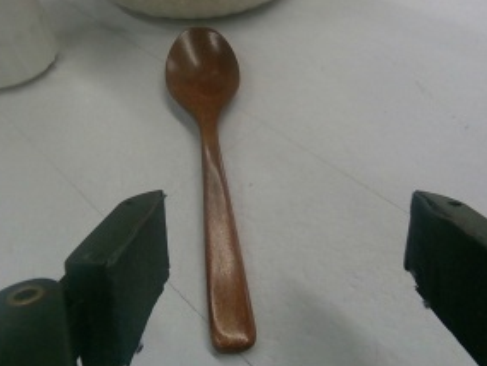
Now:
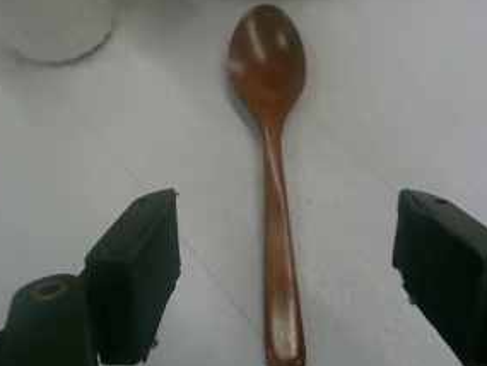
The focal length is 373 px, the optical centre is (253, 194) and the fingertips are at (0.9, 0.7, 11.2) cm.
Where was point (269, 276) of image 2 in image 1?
[210, 256]
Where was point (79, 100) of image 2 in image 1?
[18, 119]
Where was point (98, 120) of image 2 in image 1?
[36, 135]
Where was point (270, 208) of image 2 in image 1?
[209, 192]
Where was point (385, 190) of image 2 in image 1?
[326, 168]
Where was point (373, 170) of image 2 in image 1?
[312, 152]
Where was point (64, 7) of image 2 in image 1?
[3, 29]
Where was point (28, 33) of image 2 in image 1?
out of view
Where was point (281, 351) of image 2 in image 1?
[226, 331]
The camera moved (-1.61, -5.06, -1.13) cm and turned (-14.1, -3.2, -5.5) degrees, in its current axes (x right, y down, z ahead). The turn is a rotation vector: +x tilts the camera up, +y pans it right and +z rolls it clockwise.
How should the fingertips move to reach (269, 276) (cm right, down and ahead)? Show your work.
Match in image 1: (210, 256)
Lens distortion: small
Without the rotation = (210, 256) rotated by (14.1, 3.2, 5.5) degrees = (230, 160)
Parallax in y = 160 − 276 = -116 px
Pixels from centre = 160 − 194 = -34 px
Depth = (focal length × move down − pixels from centre × move ahead) / parallax = (373 × (-5.06) − (-34) × (-1.13)) / (-116) = (-1887.38 − 38.42) / (-116) = -1925.8 / (-116) = 16.6 cm
Right of the camera = (x − centre x) × depth / focal length = (269 − 253) × 16.6 / 373 = 0.7 cm
Down from the camera = (y − centre y) × depth / focal length = (276 − 194) × 16.6 / 373 = 3.6 cm
Offset = (right, down, depth) − fingertips = (0.7, 3.6, 16.6) − (0.9, 0.7, 11.2) = (-0.2, 2.9, 5.4) cm
If I closed now, would that point be between the fingertips? no
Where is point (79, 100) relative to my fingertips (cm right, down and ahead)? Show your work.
Match in image 1: (18, 119)
Lens distortion: small
Without the rotation = (18, 119) rotated by (14.1, 3.2, 5.5) degrees = (40, -3)
Parallax in y = -3 − 100 = -103 px
Pixels from centre = -3 − 194 = -197 px
Depth = (focal length × move down − pixels from centre × move ahead) / parallax = (373 × (-5.06) − (-197) × (-1.13)) / (-103) = (-1887.38 − 222.61) / (-103) = -2109.99 / (-103) = 20.5 cm
Right of the camera = (x − centre x) × depth / focal length = (79 − 253) × 20.5 / 373 = -9.6 cm
Down from the camera = (y − centre y) × depth / focal length = (100 − 194) × 20.5 / 373 = -5.2 cm
Offset = (right, down, depth) − fingertips = (-9.6, -5.2, 20.5) − (0.9, 0.7, 11.2) = (-10.5, -5.9, 9.3) cm
If I closed now, would that point be between the fingertips? no
